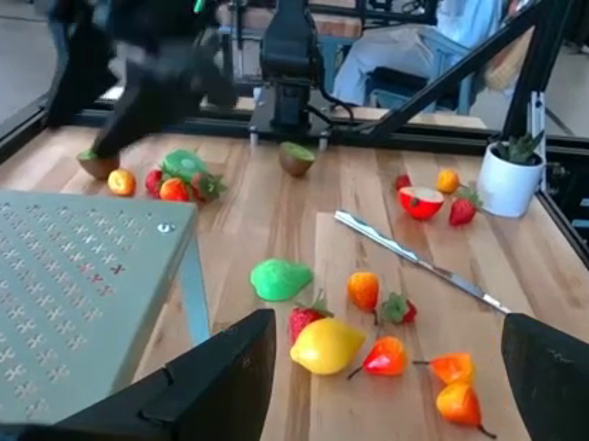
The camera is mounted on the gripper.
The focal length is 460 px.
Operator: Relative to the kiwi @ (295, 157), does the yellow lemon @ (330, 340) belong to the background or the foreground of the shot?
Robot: the foreground
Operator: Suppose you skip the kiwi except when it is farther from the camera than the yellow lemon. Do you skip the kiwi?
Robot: no
